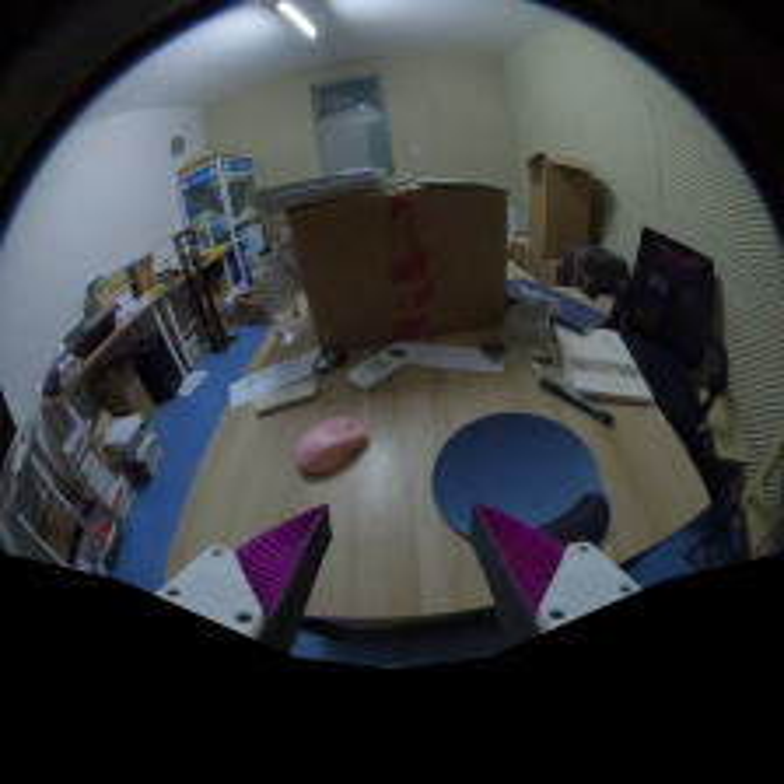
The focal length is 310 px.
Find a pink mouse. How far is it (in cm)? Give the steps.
Position in the image: (334, 446)
Edge pixels: (298, 462), (364, 429)
Span in the image = sqrt((364 - 298)^2 + (462 - 429)^2) = 74 px
True span: about 10.2 cm
Depth = focal length * true span / span in the image = 310 * 10.2 / 74 = 42.7 cm
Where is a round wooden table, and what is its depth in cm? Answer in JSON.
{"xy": [386, 491], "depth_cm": 36.7}
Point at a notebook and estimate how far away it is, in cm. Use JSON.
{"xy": [603, 362], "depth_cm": 49.2}
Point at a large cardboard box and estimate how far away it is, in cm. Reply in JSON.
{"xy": [397, 260], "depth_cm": 53.0}
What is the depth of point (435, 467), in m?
0.38
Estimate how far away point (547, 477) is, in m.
0.34
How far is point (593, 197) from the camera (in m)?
1.59
